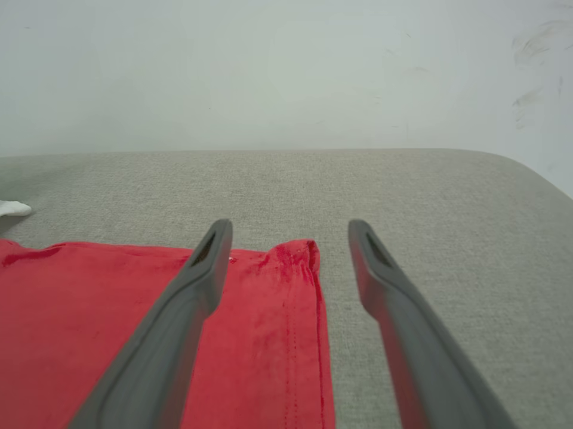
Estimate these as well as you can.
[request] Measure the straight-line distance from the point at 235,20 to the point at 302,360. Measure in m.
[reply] Approximately 0.490 m.
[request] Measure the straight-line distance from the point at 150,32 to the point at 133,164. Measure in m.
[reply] Approximately 0.252 m.
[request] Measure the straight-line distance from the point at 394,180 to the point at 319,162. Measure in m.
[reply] Approximately 0.092 m.
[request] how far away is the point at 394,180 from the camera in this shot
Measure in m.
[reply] I'd estimate 0.318 m.
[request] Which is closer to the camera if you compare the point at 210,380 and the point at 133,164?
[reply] The point at 210,380 is nearer.
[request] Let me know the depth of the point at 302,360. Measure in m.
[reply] Approximately 0.165 m.
